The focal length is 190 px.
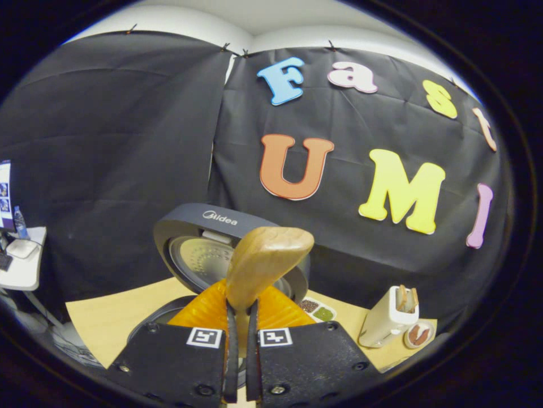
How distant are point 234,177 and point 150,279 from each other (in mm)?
942

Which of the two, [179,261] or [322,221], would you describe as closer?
[179,261]

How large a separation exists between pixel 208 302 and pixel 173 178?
2.691ft

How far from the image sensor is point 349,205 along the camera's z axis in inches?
26.58

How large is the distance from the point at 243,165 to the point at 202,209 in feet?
2.21

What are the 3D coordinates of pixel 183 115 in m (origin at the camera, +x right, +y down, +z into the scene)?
(-0.405, -0.497, 0.715)

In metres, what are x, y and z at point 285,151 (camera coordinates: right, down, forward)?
(0.067, -0.253, 0.744)

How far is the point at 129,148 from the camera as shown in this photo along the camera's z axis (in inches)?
28.50

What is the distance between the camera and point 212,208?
0.572ft

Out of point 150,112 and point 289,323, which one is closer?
point 289,323

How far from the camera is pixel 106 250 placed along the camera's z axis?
2.319ft

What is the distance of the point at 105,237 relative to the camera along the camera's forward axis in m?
0.70

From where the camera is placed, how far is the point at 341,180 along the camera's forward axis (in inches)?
26.90

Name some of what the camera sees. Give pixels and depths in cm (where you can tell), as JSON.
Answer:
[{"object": "white chopstick holder", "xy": [388, 317]}, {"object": "wooden spoon", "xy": [263, 263], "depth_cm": 7.9}]

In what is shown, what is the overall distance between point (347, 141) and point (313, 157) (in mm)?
168

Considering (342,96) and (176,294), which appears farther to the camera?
(342,96)

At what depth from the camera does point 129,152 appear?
28.67 inches

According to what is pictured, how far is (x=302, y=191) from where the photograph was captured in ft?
2.42
